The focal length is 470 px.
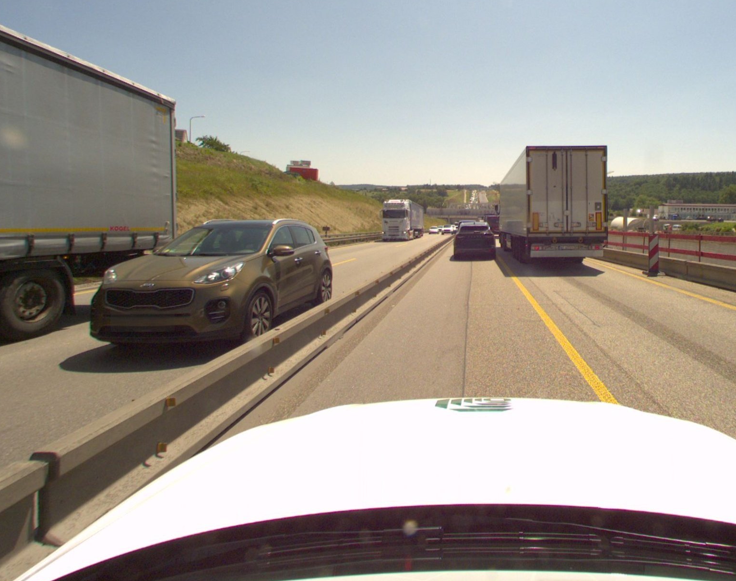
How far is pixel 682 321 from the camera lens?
6310 millimetres

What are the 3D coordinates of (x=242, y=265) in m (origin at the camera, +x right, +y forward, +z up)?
(-1.58, 6.65, 0.35)

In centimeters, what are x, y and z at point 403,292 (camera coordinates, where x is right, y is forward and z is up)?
(86, 1056, -4)

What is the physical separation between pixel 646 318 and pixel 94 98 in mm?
9324

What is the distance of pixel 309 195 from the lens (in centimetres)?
6183

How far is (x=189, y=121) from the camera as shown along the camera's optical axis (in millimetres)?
10455

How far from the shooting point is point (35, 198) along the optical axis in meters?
7.23

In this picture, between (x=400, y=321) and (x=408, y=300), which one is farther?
(x=408, y=300)

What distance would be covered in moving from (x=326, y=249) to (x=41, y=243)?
396 cm

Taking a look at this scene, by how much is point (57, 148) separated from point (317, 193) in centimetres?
6068

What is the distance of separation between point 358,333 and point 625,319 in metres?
4.04

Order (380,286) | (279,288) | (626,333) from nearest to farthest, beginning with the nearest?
(626,333)
(279,288)
(380,286)

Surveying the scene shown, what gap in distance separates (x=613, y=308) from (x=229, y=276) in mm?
6012

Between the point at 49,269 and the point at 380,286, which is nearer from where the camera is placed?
the point at 49,269

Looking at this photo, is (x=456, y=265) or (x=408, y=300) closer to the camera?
(x=408, y=300)

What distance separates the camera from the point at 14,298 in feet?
23.6

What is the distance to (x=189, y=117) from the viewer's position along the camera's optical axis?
406 inches

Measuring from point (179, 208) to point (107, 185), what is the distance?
2.01m

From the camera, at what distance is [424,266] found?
1666cm

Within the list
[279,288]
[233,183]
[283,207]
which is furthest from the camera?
[283,207]

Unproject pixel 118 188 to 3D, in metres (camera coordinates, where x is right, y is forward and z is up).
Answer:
(-4.02, 8.64, 1.74)

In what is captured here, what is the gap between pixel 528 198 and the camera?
13635mm

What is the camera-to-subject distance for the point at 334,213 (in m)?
60.8
